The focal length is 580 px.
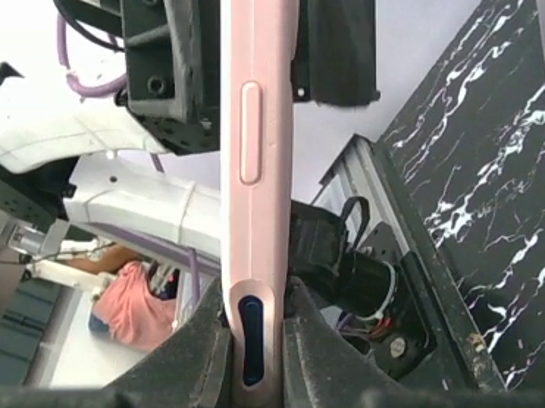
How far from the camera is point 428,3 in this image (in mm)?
741

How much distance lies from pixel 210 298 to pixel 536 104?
0.483 metres

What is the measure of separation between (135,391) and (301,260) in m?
0.449

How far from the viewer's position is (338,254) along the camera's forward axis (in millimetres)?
543

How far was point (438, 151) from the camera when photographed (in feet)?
2.076

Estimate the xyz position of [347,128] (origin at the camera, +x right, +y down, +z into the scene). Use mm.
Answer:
(109, -110, 843)

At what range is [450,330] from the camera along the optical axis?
1.634 feet

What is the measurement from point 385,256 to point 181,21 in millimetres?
512

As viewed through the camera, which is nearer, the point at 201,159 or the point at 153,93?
the point at 153,93

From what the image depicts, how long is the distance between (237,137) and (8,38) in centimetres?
74.4

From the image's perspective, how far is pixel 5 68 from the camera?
1.581 feet

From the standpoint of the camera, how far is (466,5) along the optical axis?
2.353 feet

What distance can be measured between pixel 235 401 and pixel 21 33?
0.745 meters

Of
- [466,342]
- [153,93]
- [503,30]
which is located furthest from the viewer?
[503,30]

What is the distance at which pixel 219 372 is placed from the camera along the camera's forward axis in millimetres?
86

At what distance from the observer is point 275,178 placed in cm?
10.1

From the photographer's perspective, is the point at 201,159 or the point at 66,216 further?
the point at 201,159

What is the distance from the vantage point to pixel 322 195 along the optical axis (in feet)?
2.871

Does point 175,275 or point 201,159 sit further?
point 175,275

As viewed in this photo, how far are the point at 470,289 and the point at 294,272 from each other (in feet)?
0.502

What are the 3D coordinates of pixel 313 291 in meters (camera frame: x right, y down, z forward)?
(0.039, 0.083, 0.548)

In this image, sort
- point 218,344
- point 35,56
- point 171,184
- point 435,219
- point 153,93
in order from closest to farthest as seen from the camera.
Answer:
point 218,344 → point 153,93 → point 171,184 → point 435,219 → point 35,56

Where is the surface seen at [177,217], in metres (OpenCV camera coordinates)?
(-0.086, 0.013, 0.521)
